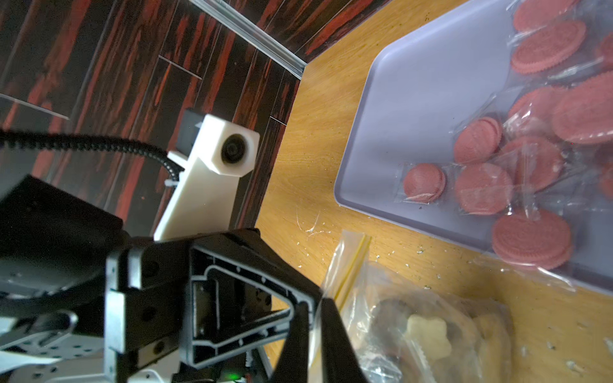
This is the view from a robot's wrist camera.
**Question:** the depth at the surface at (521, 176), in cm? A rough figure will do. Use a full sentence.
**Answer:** The surface at (521, 176) is at a depth of 17 centimeters.

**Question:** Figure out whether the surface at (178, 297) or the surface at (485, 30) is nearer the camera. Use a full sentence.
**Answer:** Of the surface at (485, 30) and the surface at (178, 297), the lower depth value goes to the surface at (178, 297).

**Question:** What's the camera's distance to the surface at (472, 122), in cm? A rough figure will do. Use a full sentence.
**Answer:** The estimated depth of the surface at (472, 122) from the camera is 23 centimeters.

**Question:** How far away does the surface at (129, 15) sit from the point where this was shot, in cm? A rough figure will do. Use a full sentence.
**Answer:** The surface at (129, 15) has a depth from the camera of 56 centimeters.

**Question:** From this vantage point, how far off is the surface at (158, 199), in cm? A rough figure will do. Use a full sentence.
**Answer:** The distance between the lens and the surface at (158, 199) is 64 centimeters.

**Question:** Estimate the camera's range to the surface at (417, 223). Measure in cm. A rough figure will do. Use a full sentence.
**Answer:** The range from the camera to the surface at (417, 223) is 25 centimeters.

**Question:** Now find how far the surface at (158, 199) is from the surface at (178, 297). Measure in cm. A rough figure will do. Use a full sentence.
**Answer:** The segment joining the surface at (178, 297) and the surface at (158, 199) has a length of 65 centimeters.

